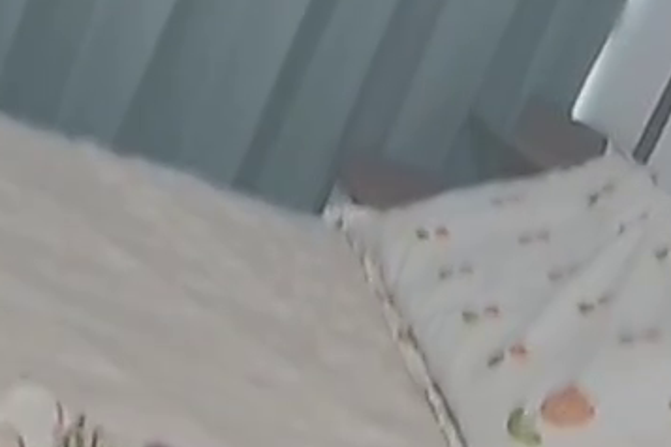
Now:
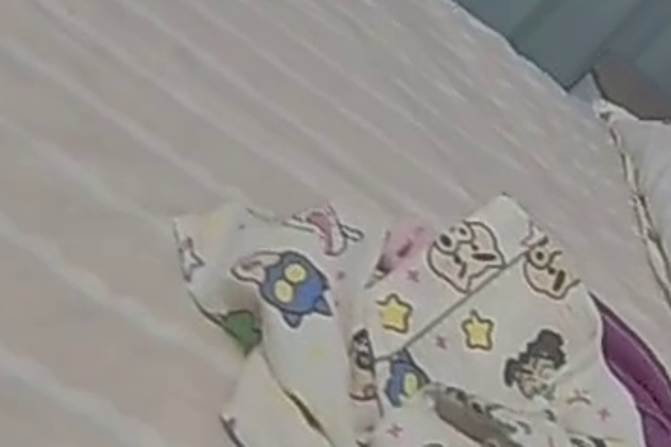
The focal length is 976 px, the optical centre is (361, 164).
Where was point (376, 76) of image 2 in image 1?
[7, 269]
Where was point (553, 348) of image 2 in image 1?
out of view
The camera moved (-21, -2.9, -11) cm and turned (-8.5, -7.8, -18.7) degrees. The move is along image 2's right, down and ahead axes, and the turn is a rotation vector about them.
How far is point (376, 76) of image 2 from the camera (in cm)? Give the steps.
Same point in image 1: (7, 269)
Lens distortion: too large to triangulate
Depth ≈ 98.6 cm
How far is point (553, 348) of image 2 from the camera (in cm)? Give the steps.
Same point in image 1: out of view, so can't triangulate
Depth ≈ 57.1 cm
